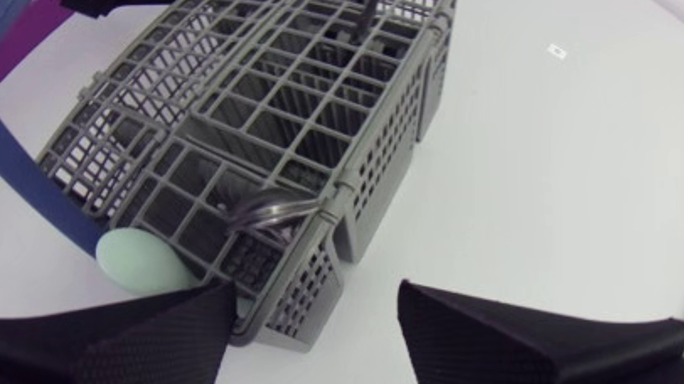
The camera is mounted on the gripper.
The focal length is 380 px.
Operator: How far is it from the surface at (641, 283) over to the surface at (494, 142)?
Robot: 15.6 centimeters
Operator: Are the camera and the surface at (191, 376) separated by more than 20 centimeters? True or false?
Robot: false
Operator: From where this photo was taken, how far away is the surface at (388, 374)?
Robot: 20.4 centimeters
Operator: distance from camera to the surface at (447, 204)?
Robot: 24.9 centimeters
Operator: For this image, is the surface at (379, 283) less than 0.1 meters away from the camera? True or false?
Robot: false
